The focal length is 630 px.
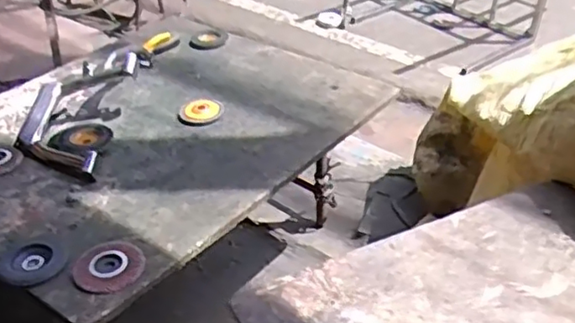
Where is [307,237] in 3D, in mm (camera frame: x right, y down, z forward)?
(48, 178, 1473)

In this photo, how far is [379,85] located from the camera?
124.0 cm

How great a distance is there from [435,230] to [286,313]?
26.4 cm

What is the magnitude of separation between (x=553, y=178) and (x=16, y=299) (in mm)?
1093

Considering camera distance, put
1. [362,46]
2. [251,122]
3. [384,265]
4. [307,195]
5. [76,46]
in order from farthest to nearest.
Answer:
[362,46]
[76,46]
[307,195]
[251,122]
[384,265]

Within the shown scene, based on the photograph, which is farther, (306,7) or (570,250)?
(306,7)

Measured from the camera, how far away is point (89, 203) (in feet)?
3.191

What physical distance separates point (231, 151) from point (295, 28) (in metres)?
1.780

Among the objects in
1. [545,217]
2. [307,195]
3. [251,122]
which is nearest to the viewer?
[545,217]

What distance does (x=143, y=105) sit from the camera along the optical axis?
1.213 metres

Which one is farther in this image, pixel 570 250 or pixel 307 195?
pixel 307 195

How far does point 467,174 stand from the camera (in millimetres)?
1419

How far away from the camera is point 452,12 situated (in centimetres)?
282.1

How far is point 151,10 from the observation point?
2.734 m

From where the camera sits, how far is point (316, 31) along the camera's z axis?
2.743m

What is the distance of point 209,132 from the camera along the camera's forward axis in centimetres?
113.6

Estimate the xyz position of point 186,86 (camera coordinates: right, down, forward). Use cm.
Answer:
(-20.0, -14.8, 126.5)

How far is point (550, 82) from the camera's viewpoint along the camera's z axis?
3.601ft

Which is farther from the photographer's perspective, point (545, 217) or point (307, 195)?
point (307, 195)

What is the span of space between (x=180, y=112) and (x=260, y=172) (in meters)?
0.257

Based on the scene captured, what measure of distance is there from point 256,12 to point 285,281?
6.990ft

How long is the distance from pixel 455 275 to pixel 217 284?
67.3 centimetres

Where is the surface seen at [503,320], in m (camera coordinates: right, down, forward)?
(0.274, 0.201, 0.786)
